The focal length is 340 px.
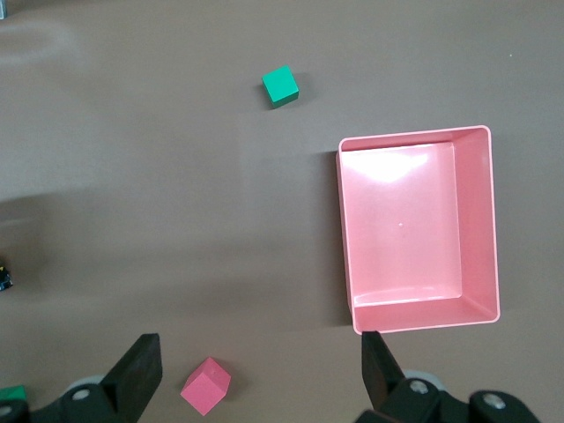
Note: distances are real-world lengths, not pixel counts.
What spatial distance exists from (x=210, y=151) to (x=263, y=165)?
4.03 inches

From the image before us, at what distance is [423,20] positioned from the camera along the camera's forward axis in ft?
2.016

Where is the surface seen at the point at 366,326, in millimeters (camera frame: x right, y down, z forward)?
(138, 192, 573)

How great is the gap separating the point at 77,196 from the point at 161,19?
0.367 metres

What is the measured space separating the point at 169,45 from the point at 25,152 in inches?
13.51

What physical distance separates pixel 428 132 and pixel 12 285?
81.5 cm

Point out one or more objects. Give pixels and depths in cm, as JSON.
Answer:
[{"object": "pink bin", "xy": [415, 233], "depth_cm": 64.1}]

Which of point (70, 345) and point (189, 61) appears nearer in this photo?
point (189, 61)

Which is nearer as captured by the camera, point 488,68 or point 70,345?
point 488,68

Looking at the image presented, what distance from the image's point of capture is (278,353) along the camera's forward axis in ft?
2.176

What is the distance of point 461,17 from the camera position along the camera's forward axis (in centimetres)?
61.3

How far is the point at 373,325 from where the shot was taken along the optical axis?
1.886 feet

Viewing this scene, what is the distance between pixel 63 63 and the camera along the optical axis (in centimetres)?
63.0

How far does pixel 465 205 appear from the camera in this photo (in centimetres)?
61.2

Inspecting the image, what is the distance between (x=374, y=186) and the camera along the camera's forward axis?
636 mm

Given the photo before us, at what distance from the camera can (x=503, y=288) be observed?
25.48 inches

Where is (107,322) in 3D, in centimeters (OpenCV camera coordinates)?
(-34.6, 21.6, 66.4)

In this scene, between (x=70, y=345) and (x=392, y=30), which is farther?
(x=70, y=345)
